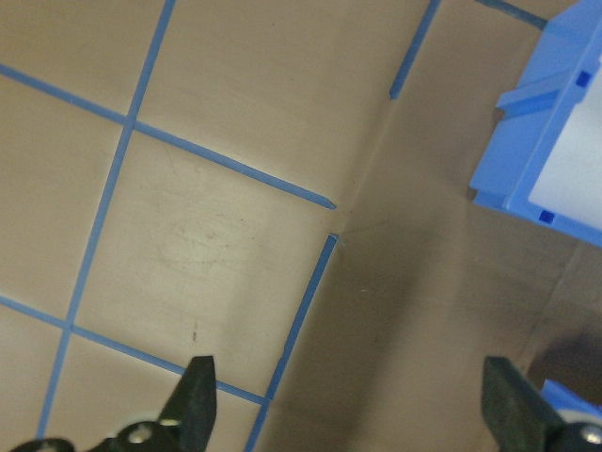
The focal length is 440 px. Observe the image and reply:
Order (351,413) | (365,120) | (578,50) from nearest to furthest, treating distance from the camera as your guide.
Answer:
(578,50), (365,120), (351,413)

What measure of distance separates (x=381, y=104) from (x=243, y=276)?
0.750ft

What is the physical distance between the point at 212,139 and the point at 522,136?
29.0 cm

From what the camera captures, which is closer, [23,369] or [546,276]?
[546,276]

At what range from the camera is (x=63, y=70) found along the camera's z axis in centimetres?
44.6

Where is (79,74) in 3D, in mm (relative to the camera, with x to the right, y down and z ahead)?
(-231, -156, 446)

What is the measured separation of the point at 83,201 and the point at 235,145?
17.7cm

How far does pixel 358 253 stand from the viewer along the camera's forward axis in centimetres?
45.9

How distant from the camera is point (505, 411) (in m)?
0.122

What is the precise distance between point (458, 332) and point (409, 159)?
7.57 inches

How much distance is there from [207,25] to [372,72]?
0.559 ft

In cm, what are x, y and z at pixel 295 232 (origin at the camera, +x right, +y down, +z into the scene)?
(-1.0, 0.6, 45.9)

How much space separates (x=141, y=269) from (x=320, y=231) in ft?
0.656

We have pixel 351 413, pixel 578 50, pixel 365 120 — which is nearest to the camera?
pixel 578 50

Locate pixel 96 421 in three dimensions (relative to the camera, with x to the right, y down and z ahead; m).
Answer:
(-0.244, 0.228, 0.509)

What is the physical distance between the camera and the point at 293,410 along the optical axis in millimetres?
491

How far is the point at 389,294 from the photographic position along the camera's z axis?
1.520 ft

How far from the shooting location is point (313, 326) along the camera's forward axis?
47.4 centimetres

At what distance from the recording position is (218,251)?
467mm

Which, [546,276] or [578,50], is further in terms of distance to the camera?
[546,276]

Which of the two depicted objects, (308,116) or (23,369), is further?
(23,369)

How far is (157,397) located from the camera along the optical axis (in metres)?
0.499

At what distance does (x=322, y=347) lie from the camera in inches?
18.79
